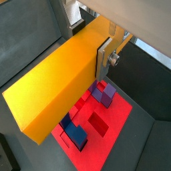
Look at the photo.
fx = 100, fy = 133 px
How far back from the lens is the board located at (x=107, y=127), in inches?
13.6 inches
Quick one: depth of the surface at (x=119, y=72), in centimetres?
41.6 centimetres
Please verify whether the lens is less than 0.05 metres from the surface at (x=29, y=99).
no
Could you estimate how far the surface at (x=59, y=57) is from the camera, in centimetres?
10.9 centimetres
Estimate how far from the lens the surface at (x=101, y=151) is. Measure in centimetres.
30.2 centimetres
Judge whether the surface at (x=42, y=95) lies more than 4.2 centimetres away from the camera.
yes
